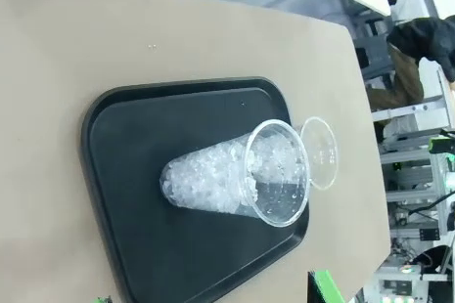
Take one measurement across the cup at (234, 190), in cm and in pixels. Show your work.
Real span ≈ 12.9 cm
Edges: (191, 208), (307, 160)
Span in the image = √((307 - 191)² + (208 - 160)²) = 126 px
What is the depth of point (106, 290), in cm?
34.8
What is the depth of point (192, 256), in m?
0.423
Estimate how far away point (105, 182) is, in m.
0.353
